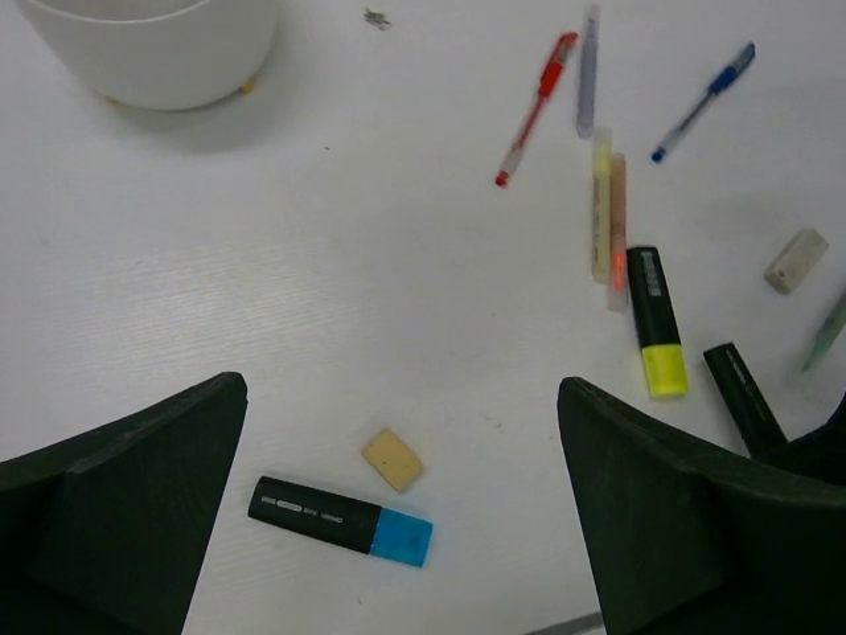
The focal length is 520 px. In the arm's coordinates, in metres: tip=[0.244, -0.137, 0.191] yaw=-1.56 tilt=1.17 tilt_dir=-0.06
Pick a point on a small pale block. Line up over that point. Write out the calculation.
Small pale block: at (386, 453)
Going straight down, the gripper lands at: (365, 431)
Gap right in the image ≈ 0.012 m
Gap up in the image ≈ -0.013 m
Image right, in the arm's axes = (cos(yaw), sin(yaw)) = (cos(-1.56), sin(-1.56)) = (0.011, -1.000)
Image up, in the arm's axes = (-sin(yaw), cos(yaw)) = (1.000, 0.011)
Move = gap right × image right + gap up × image up = 0.012 × (0.011, -1.000) + (-0.013) × (1.000, 0.011) = (-0.013, -0.012) m
New position = tip + move = (0.244, -0.137) + (-0.013, -0.012) = (0.231, -0.149) m
Length of the move = √((-0.013)² + (-0.012)²) = 0.018 m
Lined up to begin with (within 0.02 m)? 0.018 < 0.02, so yes
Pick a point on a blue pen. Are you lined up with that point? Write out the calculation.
Blue pen: at (735, 69)
Going straight down, the gripper lands at: (365, 431)
Gap right in the image ≈ 0.289 m
Gap up in the image ≈ 0.290 m
Image right, in the arm's axes = (cos(yaw), sin(yaw)) = (cos(-1.56), sin(-1.56)) = (0.011, -1.000)
Image up, in the arm's axes = (-sin(yaw), cos(yaw)) = (1.000, 0.011)
Move = gap right × image right + gap up × image up = 0.289 × (0.011, -1.000) + 0.290 × (1.000, 0.011) = (0.293, -0.286) m
New position = tip + move = (0.244, -0.137) + (0.293, -0.286) = (0.537, -0.423) m
Length of the move = √(0.293² + (-0.286)²) = 0.409 m
Lined up (within 0.02 m)? 0.409 ≥ 0.02, so no
